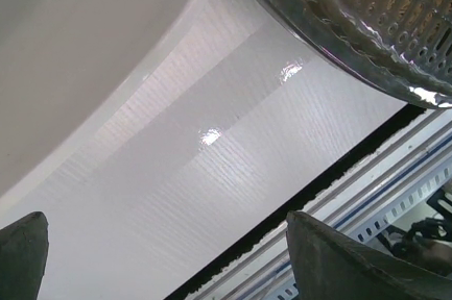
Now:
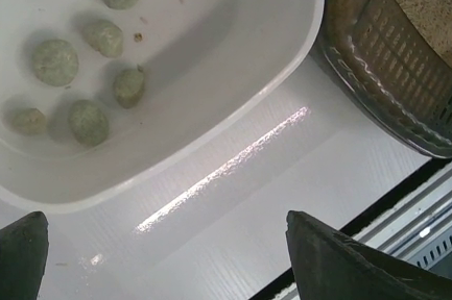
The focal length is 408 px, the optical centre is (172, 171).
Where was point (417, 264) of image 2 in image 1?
[400, 204]
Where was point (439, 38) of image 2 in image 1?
out of view
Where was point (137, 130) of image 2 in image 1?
out of view
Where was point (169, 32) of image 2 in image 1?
out of view
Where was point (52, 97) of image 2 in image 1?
out of view
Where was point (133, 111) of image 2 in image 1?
out of view
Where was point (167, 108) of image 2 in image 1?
out of view
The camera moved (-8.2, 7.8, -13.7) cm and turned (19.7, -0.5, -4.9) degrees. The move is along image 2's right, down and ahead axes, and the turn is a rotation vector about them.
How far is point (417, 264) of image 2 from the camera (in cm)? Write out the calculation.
In image 1: (400, 204)
Lens distortion: small
Without the rotation = (400, 204) rotated by (-19.7, 0.5, 4.9) degrees = (418, 379)
Disparity in y = 379 − 264 = 115 px
Pixels from centre = 379 − 171 = 208 px
Depth = (focal length × move down − pixels from centre × move ahead) / disparity = (408 × 7.8 − 208 × (-13.7)) / 115 = (3182.4 − (-2849.6)) / 115 = 6032 / 115 = 52.5 cm
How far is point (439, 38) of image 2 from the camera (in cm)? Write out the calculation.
In image 1: out of view, so can't triangulate
Estimated depth ≈ 41.2 cm
